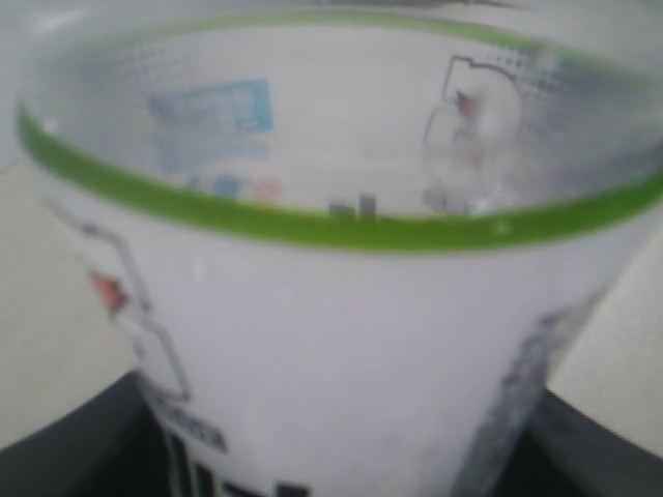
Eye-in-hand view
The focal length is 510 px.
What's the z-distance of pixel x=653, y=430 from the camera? 16.4 centimeters
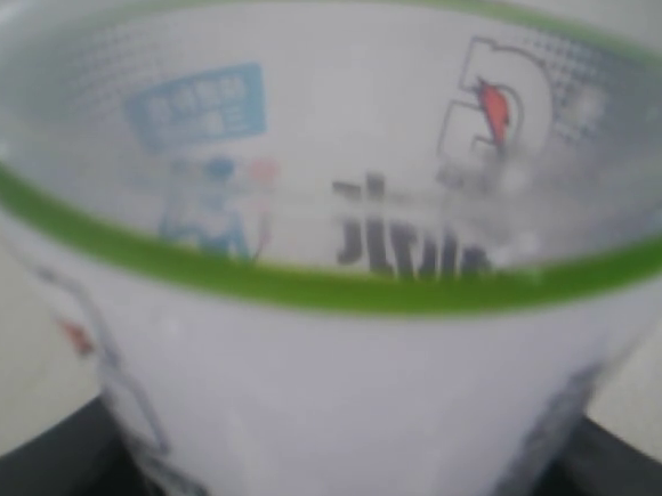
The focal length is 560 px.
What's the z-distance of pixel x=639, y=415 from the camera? 18.0 centimeters
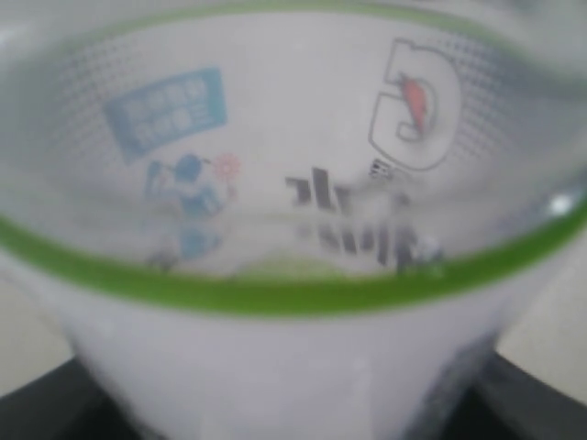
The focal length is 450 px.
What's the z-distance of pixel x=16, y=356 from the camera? 19.7 centimeters
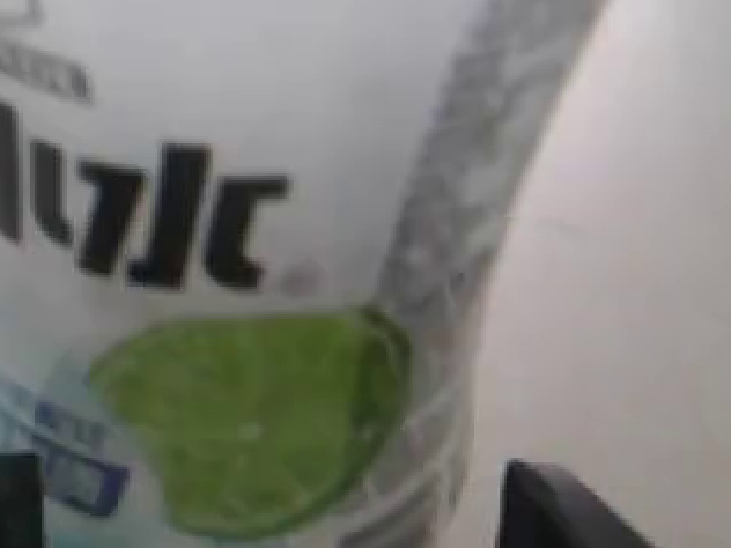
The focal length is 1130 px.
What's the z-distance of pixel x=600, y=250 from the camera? 23.1 centimeters
